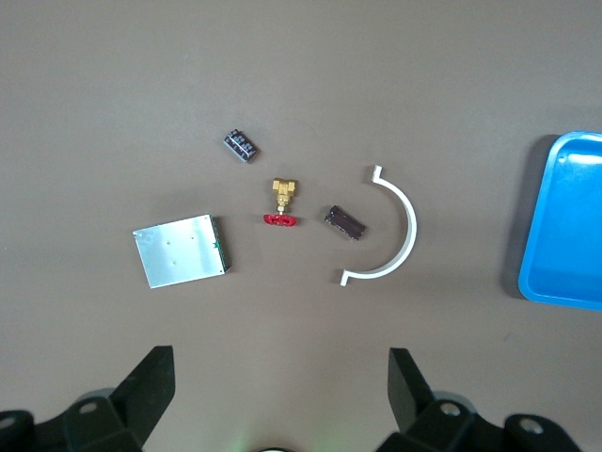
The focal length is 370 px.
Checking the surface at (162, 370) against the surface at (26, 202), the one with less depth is the surface at (162, 370).
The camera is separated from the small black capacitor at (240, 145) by 22.0 in.
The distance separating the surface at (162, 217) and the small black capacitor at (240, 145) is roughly 7.3 in.
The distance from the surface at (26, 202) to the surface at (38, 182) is 1.7 in.
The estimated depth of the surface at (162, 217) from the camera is 24.1 in.
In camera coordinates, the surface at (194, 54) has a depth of 22.1 in.
